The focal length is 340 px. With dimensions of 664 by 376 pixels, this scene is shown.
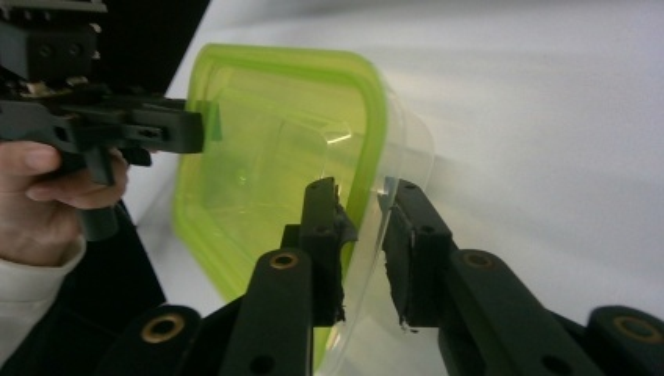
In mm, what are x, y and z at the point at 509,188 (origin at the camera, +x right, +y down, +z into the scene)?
(69, 0, 130)

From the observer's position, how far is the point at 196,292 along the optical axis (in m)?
0.262

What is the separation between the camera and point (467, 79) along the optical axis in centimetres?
15.7

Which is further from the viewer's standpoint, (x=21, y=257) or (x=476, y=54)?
(x=21, y=257)

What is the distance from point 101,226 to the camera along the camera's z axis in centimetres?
24.9

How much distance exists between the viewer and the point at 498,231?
0.127 meters

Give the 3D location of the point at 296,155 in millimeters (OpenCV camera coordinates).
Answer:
(-17, -16, 169)

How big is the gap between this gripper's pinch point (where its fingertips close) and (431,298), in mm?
43

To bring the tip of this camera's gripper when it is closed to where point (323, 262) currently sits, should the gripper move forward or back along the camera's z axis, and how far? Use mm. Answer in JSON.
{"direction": "back", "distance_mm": 40}

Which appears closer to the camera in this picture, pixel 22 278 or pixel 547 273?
pixel 547 273

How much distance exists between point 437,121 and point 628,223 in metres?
0.083

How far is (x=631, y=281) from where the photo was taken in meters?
0.098

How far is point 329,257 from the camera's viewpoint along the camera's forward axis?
73mm

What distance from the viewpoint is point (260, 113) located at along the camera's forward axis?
17.8 cm

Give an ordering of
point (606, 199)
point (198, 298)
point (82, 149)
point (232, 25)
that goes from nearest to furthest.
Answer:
point (606, 199) → point (82, 149) → point (198, 298) → point (232, 25)

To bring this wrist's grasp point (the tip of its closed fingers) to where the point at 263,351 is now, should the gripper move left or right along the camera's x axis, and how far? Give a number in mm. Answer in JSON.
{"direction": "left", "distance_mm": 18}

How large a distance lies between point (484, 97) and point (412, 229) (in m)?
0.101

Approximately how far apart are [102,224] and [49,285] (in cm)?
9.3

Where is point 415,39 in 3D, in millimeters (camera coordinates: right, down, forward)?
(47, -83, 188)

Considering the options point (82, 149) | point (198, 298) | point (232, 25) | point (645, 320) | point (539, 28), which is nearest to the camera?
point (645, 320)

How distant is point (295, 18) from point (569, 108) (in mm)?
234

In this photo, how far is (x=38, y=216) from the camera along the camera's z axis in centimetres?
23.7

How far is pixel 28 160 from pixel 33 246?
10.8 cm

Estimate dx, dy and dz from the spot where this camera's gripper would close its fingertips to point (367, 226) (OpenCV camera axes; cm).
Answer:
(0.1, 0.2, -1.8)

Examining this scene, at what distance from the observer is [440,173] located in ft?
0.498

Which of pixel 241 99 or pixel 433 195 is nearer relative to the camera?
pixel 433 195

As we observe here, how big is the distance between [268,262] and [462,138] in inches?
4.52
